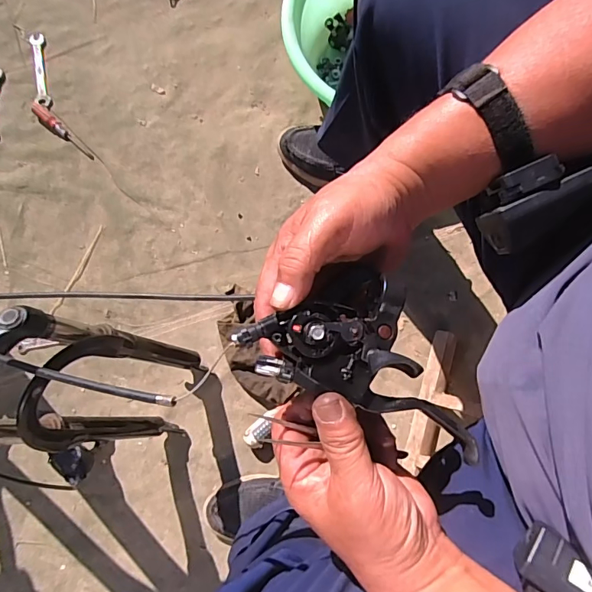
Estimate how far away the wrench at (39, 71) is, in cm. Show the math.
Edges: (36, 32), (44, 106)
True size across the view ≈ 14.5 cm
Size in pixels = √((44 - 36)² + (106 - 32)²) = 74 px
Focal length ≈ 440 px
Distance from the camera = focal length · true size / size in pixels = 440 · 14.5 / 74 = 86.2 cm
